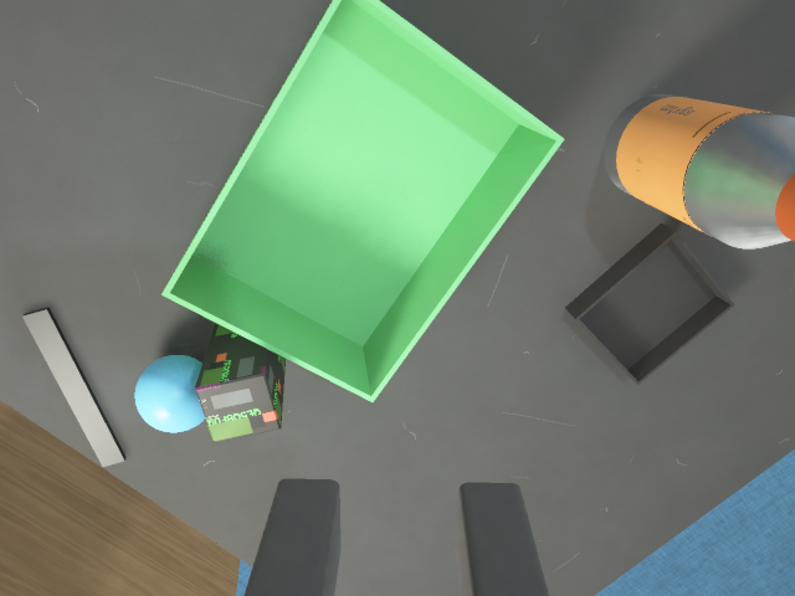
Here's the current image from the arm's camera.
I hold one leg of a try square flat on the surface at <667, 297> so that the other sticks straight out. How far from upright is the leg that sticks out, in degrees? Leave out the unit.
0
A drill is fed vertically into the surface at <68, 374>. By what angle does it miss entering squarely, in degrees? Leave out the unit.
0
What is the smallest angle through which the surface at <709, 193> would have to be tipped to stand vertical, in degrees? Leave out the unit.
27
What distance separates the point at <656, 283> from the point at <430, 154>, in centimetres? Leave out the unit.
15
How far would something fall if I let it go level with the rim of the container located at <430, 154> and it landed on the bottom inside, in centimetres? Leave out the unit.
5
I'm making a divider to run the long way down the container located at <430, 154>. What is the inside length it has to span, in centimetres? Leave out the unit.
14
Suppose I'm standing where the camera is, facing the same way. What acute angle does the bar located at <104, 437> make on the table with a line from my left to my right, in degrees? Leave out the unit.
76
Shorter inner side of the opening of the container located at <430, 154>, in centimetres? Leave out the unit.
10
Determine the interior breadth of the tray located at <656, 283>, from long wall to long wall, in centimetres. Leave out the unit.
6
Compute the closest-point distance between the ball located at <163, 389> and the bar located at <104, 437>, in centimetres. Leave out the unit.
3
